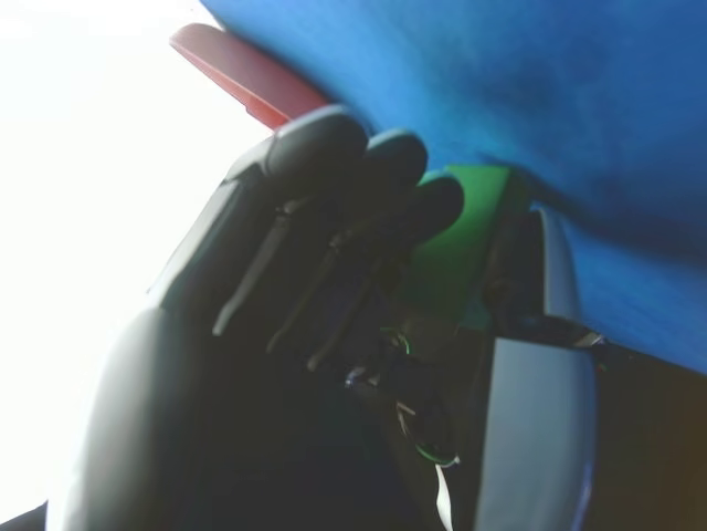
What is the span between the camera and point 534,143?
0.396ft

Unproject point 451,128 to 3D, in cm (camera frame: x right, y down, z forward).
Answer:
(3.6, -6.9, 15.3)

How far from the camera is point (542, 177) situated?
140 millimetres

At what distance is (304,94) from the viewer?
0.211 meters

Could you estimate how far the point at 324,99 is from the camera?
0.217 m

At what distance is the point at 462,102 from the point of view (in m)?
0.126

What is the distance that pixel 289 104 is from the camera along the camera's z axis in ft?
0.683

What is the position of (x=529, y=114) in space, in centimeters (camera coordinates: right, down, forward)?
(4.8, -5.3, 10.7)

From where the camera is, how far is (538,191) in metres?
0.155

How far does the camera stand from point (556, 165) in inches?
4.92

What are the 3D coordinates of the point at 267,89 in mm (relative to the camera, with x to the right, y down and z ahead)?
(-53, -118, 209)

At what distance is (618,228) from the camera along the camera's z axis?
0.139m
